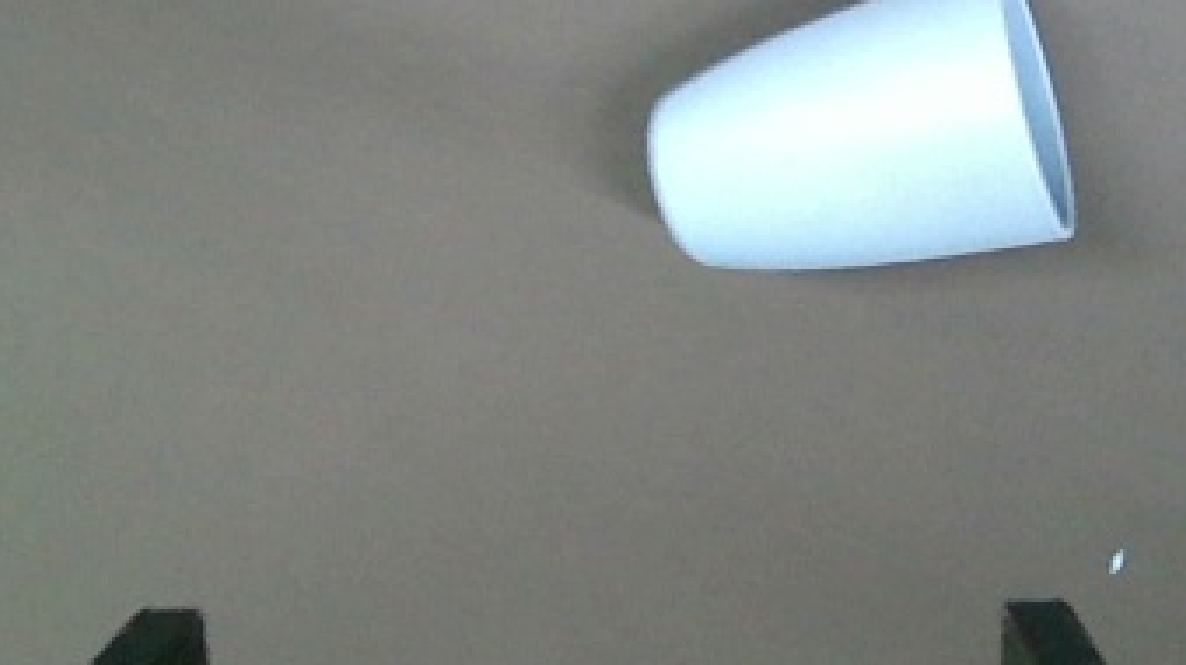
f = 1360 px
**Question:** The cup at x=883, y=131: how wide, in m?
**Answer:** roughly 0.069 metres

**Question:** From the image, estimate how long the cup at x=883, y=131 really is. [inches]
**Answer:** roughly 4.7 inches

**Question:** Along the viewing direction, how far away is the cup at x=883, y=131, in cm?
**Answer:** roughly 34.9 centimetres

